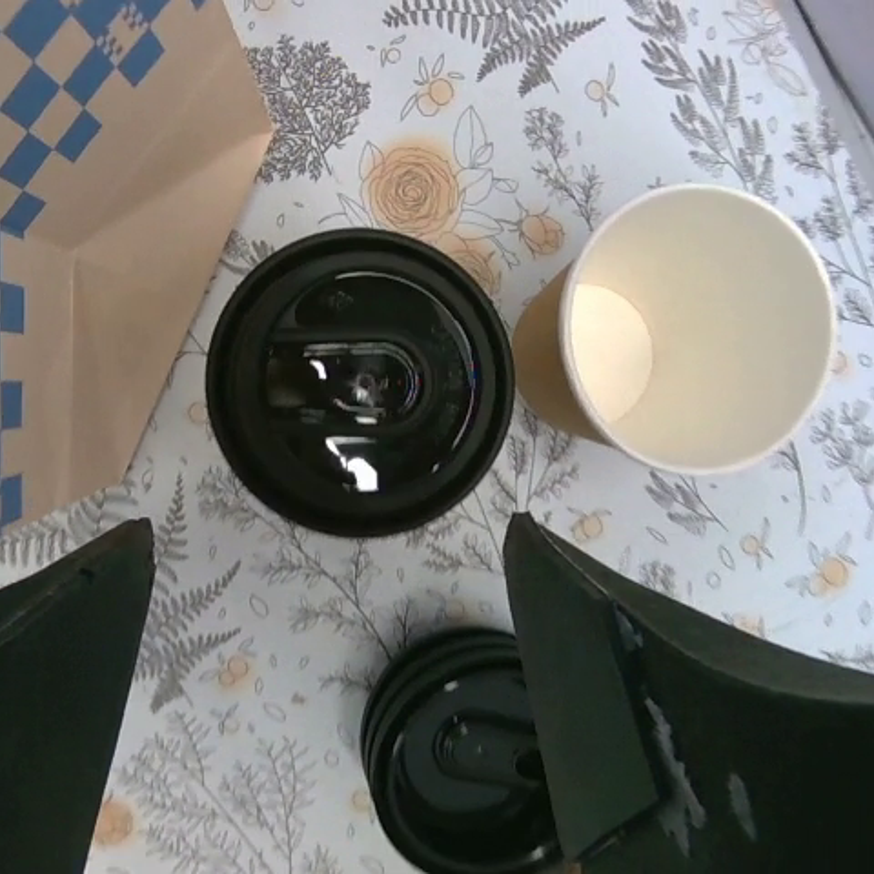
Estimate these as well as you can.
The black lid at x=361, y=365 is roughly 0.084m across.
